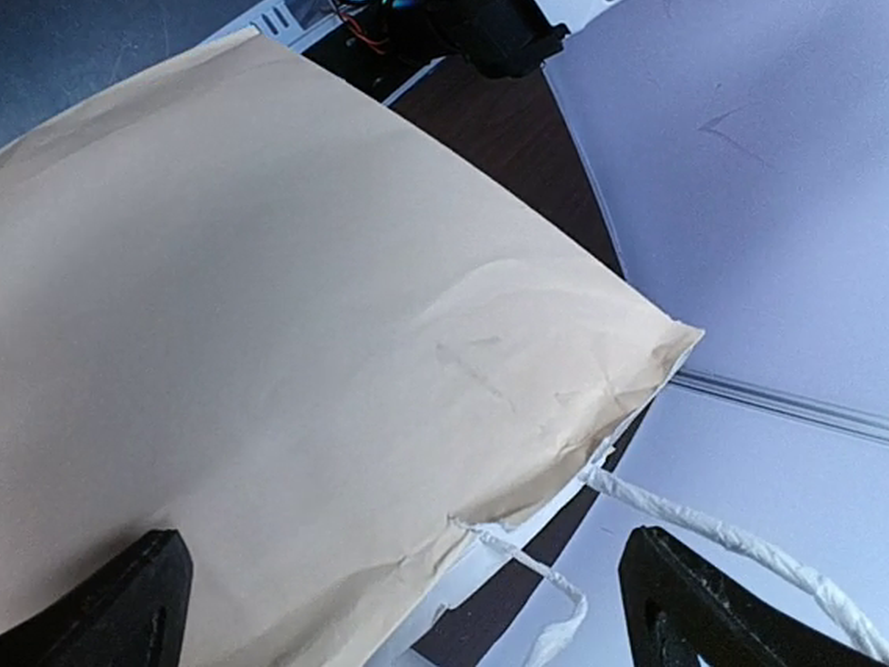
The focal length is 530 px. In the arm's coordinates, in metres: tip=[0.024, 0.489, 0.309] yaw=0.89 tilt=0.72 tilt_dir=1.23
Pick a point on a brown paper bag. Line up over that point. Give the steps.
Brown paper bag: at (227, 310)
Where the gripper would land: (305, 492)
Gap right in the picture ≈ 0.004 m
Gap up in the picture ≈ 0.037 m
Picture right, in the arm's axes = (cos(yaw), sin(yaw)) = (cos(0.89), sin(0.89)) = (0.629, 0.777)
Picture up, in the arm's axes = (-sin(yaw), cos(yaw)) = (-0.777, 0.629)
Move = gap right * picture right + gap up * picture up = 0.004 * (0.629, 0.777) + 0.037 * (-0.777, 0.629) = (-0.026, 0.026) m
Goal = tip + move = (0.024, 0.489) + (-0.026, 0.026) = (-0.002, 0.515) m
Length of the move = sqrt((-0.026)^2 + 0.026^2) = 0.037 m
Lined up already (within 0.02 m)? 0.037 >= 0.02, so no
